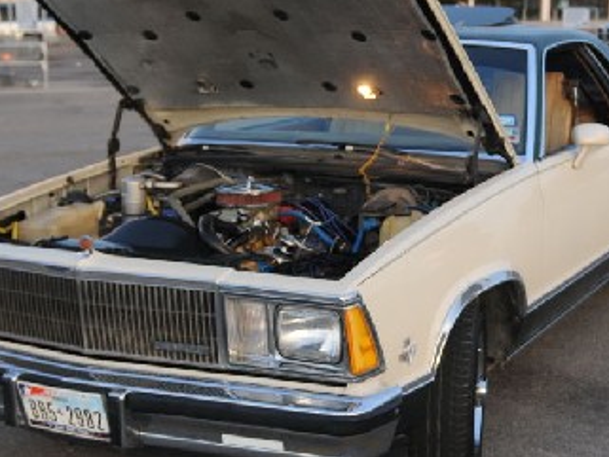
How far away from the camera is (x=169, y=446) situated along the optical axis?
11.8 ft

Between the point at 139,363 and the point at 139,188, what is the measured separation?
4.03 ft

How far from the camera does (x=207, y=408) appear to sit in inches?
139

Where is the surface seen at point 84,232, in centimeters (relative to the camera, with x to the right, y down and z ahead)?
(-89, 2, 483)

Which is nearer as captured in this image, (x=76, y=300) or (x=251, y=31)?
(x=76, y=300)

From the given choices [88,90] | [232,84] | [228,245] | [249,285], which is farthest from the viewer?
[88,90]

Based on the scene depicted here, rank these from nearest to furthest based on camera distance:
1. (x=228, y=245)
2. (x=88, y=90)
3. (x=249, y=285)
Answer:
(x=249, y=285) → (x=228, y=245) → (x=88, y=90)

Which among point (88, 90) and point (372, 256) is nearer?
point (372, 256)

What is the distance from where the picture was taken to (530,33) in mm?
5414

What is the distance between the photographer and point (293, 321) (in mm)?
3567

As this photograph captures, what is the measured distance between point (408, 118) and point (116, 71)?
1359 millimetres

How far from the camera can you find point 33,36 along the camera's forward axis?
31.8 metres

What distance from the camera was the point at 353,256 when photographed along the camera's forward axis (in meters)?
4.37

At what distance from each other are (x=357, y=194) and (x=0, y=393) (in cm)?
182

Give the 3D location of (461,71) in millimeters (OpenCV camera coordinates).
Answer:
(583, -584, 4309)

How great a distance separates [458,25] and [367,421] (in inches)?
115

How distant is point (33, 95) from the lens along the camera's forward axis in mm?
20774

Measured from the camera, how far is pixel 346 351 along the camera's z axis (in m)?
3.51

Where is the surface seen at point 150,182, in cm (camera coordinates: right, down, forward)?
(-66, -19, 505)

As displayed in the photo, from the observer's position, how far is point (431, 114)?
4748mm

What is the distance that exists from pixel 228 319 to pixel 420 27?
1329 mm

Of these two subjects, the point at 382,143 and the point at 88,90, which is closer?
the point at 382,143

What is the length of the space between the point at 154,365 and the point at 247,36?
1.65m
